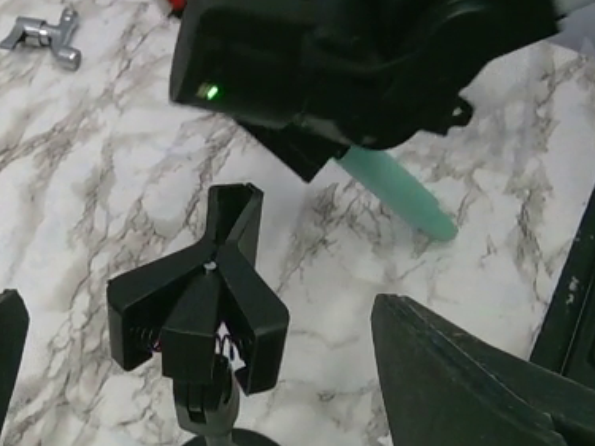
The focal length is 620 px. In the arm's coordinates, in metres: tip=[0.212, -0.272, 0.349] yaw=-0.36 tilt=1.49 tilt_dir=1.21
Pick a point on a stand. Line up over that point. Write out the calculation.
Stand: at (219, 315)
Where the gripper would land: (208, 356)
Gap right in the picture ≈ 0.003 m
Gap up in the picture ≈ 0.012 m
Picture right, in the arm's axes = (cos(yaw), sin(yaw)) = (cos(-0.36), sin(-0.36)) = (0.936, -0.352)
Picture up, in the arm's axes = (-sin(yaw), cos(yaw)) = (0.352, 0.936)
Move = gap right × picture right + gap up × picture up = 0.003 × (0.936, -0.352) + 0.012 × (0.352, 0.936) = (0.007, 0.010) m
Target = tip + move = (0.212, -0.272) + (0.007, 0.010) = (0.219, -0.262) m
Length of the move = √(0.007² + 0.010²) = 0.012 m
Already lined up (within 0.02 m)? 0.012 < 0.02, so yes
